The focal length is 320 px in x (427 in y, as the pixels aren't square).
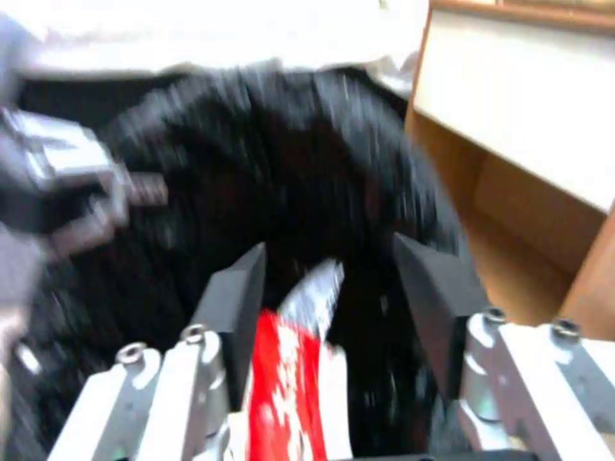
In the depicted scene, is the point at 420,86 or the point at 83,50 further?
the point at 420,86

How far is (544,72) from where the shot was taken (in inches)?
17.23

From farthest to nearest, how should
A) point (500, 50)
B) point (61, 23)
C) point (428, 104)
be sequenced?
point (428, 104) → point (500, 50) → point (61, 23)

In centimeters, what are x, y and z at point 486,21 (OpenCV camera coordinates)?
(28.9, -24.9, 50.5)

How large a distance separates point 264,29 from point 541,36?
402 mm

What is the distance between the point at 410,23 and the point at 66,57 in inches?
21.33

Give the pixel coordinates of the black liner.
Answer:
(288, 179)

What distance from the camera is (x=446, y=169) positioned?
780 millimetres

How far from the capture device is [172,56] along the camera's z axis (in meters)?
0.467

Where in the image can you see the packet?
[288, 384]

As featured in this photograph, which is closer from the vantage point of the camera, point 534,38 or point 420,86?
point 534,38

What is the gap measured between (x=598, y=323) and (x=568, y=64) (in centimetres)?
31.7

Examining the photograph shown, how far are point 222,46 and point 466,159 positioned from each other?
0.626 m

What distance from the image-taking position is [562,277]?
2.193ft

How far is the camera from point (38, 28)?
1.264ft

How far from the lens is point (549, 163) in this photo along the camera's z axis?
0.446 meters

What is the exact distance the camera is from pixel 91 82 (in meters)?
0.463

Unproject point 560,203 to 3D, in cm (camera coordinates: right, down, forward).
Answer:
(56.0, -3.8, 69.1)

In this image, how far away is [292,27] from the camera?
0.517m
